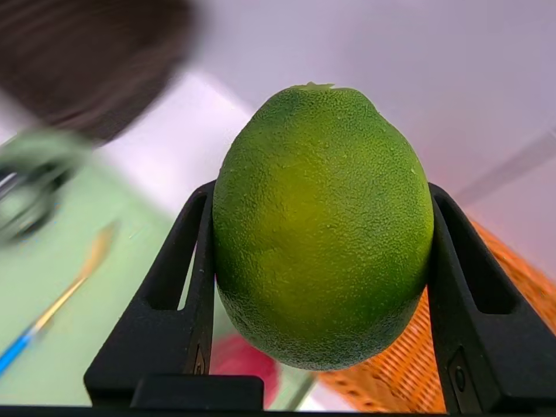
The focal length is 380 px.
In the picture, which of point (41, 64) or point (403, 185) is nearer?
point (403, 185)

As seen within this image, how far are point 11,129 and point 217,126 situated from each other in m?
0.218

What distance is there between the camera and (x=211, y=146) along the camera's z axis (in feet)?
1.465

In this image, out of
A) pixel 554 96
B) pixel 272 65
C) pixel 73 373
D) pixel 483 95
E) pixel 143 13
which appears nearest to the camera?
pixel 554 96

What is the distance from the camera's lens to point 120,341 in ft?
0.261

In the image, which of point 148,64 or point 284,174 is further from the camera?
point 148,64

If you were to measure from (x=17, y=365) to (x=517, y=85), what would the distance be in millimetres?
437

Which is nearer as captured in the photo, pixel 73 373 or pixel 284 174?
pixel 284 174

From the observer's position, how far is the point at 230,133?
0.460 metres

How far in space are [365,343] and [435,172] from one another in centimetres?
27.6

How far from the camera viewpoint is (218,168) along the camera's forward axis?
0.439m

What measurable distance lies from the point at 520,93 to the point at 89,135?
0.351 meters

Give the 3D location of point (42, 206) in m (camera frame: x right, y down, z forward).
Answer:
(-0.225, -0.002, 0.364)

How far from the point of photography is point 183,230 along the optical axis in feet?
0.365

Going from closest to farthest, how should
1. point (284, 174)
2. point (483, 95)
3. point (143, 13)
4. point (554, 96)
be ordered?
point (284, 174)
point (554, 96)
point (483, 95)
point (143, 13)

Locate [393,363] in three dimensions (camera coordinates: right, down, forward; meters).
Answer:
(0.107, 0.144, 0.348)

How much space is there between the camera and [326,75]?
13.50 inches

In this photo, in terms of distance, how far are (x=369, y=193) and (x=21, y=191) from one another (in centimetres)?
36.6

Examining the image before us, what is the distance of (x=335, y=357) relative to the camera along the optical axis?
106 millimetres

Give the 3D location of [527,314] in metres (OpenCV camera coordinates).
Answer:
(0.056, 0.024, 0.084)

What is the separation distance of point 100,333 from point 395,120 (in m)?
0.323

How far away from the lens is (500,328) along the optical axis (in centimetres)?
8.1

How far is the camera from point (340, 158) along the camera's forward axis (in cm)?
9.7
